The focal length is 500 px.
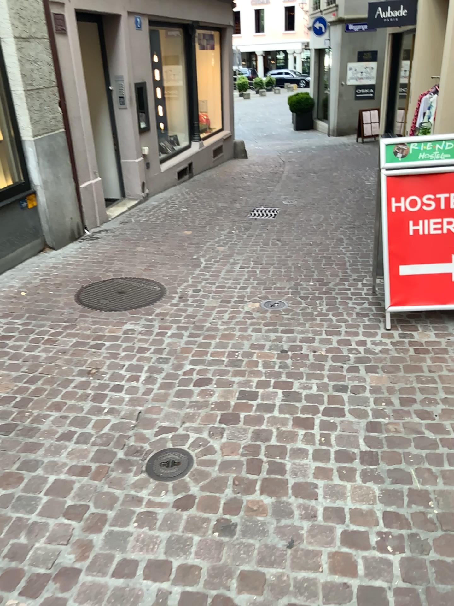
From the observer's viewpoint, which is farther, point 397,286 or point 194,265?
point 194,265

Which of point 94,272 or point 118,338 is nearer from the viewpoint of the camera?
point 118,338

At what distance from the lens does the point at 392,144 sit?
3.45 meters

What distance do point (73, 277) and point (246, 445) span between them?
281cm

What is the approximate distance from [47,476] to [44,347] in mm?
1252

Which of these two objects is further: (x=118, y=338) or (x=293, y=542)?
(x=118, y=338)

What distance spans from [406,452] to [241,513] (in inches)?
30.2

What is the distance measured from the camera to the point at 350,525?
1.82 meters

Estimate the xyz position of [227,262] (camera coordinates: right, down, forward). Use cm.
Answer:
(1, -33, 487)

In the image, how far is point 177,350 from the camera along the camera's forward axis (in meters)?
3.22

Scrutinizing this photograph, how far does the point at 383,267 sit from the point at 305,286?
0.86 metres

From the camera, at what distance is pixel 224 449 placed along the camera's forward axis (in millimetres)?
2277

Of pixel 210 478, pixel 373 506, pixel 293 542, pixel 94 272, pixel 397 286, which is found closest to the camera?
pixel 293 542

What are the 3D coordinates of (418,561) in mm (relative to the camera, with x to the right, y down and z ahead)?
(639, 877, 1666)

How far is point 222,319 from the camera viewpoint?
143 inches

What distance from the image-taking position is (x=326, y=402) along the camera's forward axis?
2561 mm

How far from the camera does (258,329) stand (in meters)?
3.45

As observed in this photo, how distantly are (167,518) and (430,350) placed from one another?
1.86m

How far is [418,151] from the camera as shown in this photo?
3211 millimetres

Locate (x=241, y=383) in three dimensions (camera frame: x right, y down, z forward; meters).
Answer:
(0.08, 0.49, 2.81)

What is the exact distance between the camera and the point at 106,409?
8.59 ft

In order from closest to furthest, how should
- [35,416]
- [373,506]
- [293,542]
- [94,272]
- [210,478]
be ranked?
[293,542]
[373,506]
[210,478]
[35,416]
[94,272]

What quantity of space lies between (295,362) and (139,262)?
93.7 inches
